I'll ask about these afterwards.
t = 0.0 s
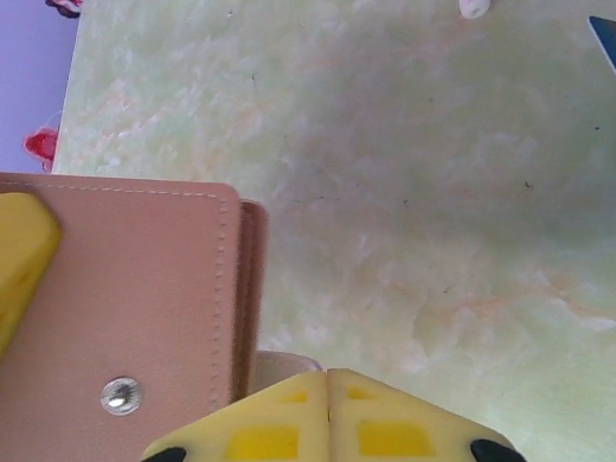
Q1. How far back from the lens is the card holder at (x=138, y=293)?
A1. 4.3 in

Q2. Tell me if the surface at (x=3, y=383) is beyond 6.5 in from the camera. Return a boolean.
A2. false

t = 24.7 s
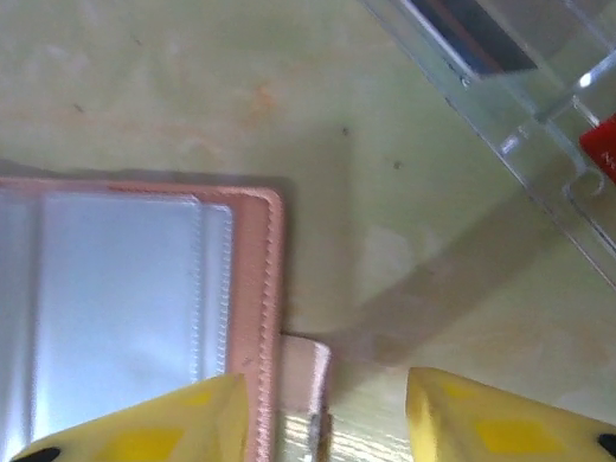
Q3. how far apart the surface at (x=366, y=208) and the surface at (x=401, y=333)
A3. 1.4 in

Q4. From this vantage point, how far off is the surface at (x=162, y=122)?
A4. 5.7 in

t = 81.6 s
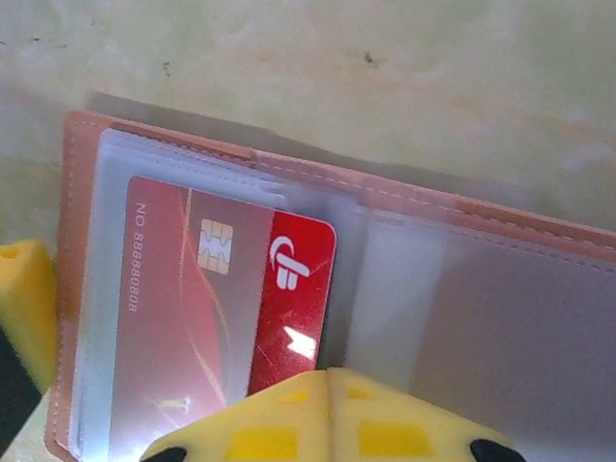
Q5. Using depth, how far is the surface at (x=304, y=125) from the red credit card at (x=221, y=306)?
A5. 1.8 in

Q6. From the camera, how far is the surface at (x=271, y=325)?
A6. 4.0 in

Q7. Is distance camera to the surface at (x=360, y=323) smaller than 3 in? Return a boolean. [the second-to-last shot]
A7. false

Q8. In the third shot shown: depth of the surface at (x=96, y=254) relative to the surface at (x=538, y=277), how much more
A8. 1.6 in

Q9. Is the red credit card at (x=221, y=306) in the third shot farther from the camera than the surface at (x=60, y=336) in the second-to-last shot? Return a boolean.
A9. false

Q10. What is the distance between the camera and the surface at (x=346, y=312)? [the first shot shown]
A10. 8.9 in

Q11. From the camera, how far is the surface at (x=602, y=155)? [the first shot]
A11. 6.3 in

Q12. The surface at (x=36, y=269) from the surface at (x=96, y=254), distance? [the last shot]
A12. 0.7 in

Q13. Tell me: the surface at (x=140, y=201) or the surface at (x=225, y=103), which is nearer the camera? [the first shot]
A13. the surface at (x=140, y=201)

